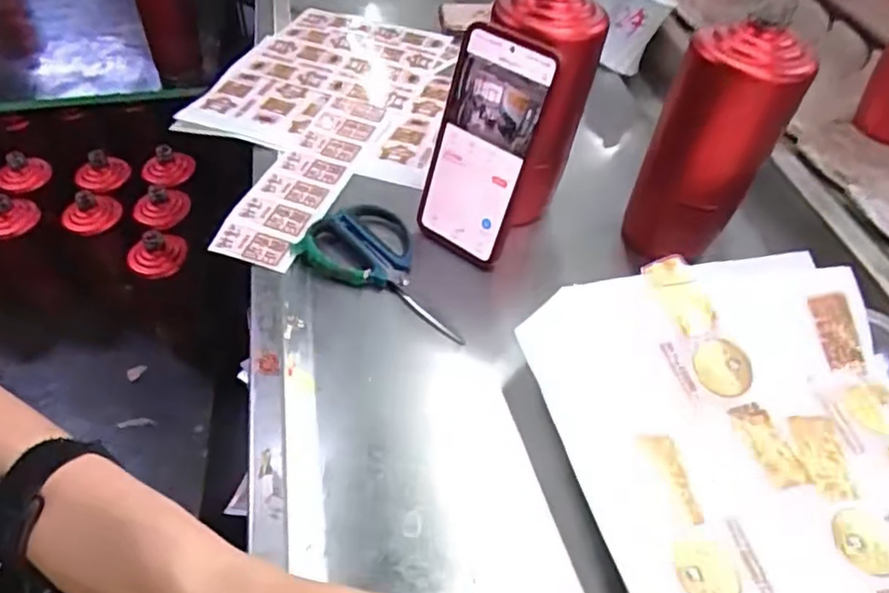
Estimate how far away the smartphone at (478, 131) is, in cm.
50.8
